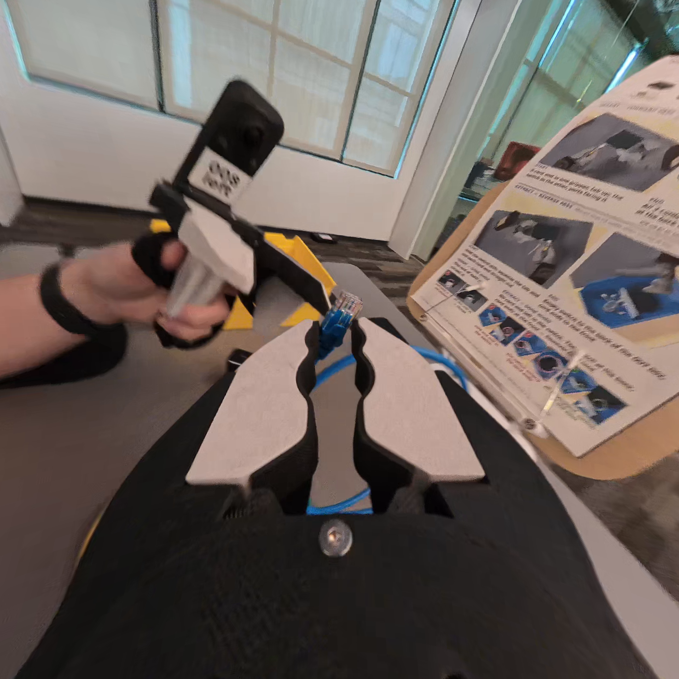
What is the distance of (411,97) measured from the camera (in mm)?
2794

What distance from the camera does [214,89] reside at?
213.9cm

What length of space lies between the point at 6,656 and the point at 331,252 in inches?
117.87

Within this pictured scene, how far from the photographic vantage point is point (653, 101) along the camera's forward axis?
31.7 cm

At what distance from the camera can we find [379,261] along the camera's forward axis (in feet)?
10.447

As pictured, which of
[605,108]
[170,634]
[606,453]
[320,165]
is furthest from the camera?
[320,165]

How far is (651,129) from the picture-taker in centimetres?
30.4

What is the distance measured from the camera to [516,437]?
1.590ft

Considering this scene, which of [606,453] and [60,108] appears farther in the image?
[60,108]

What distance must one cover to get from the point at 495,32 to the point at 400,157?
1131mm

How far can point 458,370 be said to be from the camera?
1.008 feet

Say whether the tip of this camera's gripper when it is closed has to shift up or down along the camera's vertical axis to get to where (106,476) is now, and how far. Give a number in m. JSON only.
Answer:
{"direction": "down", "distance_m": 0.142}

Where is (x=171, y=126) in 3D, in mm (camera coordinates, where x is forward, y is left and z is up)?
(2114, 1245, 1584)

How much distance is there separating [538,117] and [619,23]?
1.109 m

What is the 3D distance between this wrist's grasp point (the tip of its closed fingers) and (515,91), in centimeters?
459.7

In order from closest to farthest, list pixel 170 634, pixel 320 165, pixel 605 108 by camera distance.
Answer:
pixel 170 634 → pixel 605 108 → pixel 320 165

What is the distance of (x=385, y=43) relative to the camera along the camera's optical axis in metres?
2.433

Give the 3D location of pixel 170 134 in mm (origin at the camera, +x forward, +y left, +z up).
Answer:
(2147, 1270, 1542)

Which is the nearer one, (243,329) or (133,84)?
(243,329)

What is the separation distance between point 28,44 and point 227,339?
265.8 centimetres

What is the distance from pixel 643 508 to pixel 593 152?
6.340ft

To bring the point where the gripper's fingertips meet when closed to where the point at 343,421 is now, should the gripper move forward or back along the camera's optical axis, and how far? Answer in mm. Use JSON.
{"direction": "forward", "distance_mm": 268}

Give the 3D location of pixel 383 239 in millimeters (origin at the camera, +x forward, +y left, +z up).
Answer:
(3651, -569, 1280)

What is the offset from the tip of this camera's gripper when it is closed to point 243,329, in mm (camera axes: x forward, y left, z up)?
(359, 169, 11)

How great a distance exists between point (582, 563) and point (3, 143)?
307.6 centimetres

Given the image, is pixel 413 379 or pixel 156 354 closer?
pixel 413 379

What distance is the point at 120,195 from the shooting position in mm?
2238
